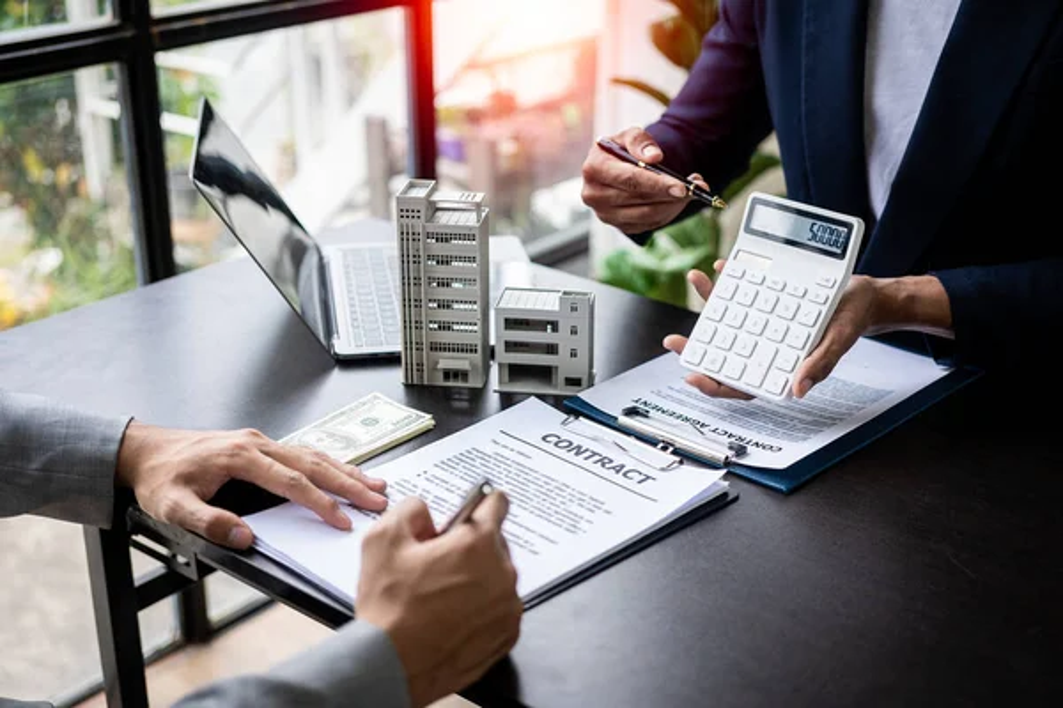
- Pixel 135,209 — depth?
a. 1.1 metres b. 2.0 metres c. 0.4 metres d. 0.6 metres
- b
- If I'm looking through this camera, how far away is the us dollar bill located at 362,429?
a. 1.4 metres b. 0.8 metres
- a
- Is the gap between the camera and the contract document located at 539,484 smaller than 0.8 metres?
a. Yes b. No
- b
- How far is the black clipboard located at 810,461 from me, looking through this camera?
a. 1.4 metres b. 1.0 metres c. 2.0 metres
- a
